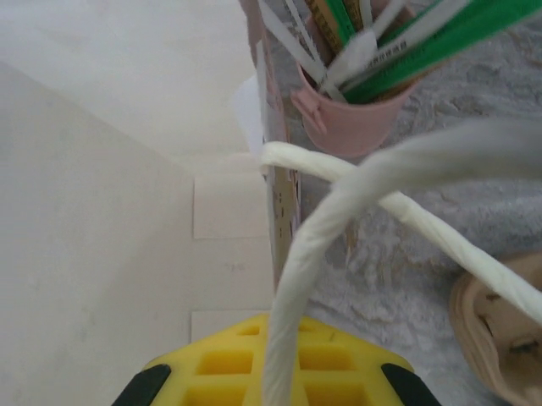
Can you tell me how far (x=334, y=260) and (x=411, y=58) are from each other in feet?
0.63

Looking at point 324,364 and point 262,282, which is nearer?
point 324,364

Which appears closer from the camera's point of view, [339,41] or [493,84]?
[339,41]

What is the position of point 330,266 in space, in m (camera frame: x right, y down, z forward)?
(0.057, 0.062, 0.324)

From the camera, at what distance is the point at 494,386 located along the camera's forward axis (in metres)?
0.24

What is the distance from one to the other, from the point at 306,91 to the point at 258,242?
0.15 metres

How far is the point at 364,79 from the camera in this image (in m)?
0.27

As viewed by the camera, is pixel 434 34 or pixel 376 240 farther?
pixel 376 240

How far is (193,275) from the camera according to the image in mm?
332

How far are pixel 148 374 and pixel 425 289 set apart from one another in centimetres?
30.3

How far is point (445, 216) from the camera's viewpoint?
0.32 meters

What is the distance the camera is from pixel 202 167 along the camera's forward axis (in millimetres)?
324

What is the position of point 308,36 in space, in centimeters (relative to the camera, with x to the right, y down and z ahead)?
(2.7, -12.2, 24.1)

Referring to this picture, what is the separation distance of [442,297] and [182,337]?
24.6 centimetres

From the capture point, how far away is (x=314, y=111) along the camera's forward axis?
25.1 cm

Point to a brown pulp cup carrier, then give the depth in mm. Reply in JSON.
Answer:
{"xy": [500, 337], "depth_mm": 279}

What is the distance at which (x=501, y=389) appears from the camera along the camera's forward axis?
23.7 cm

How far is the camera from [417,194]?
0.33 m
